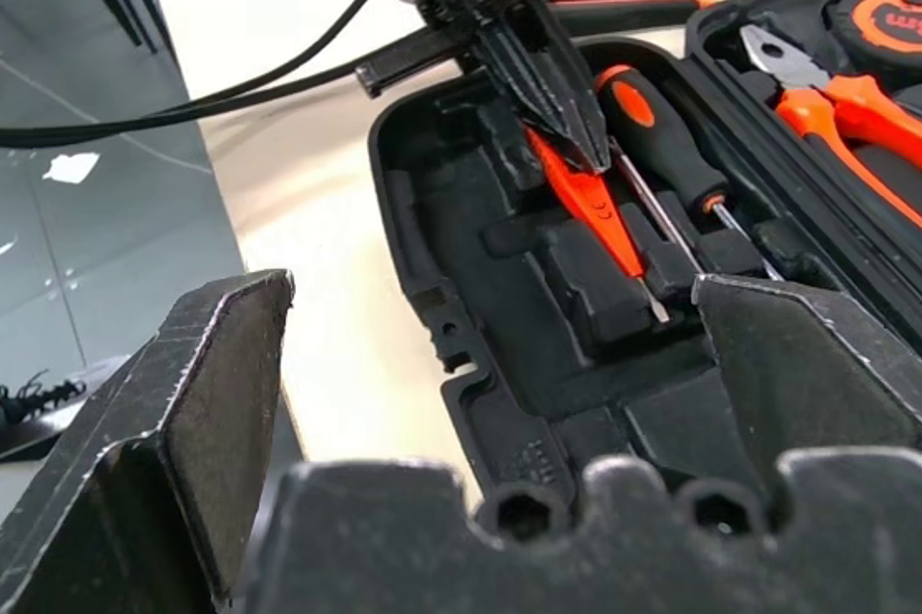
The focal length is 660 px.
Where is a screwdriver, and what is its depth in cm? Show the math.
Location: (652, 133)
Edges: (654, 175), (693, 140)
Size in the image = sqrt((693 - 654)^2 + (175 - 140)^2) = 52 px
Actual size: about 2.0 cm
Depth = focal length * actual size / size in the image = 660 * 2.0 / 52 = 25.4 cm
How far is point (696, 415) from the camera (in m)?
0.19
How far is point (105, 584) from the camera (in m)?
0.06
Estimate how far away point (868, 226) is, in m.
0.22
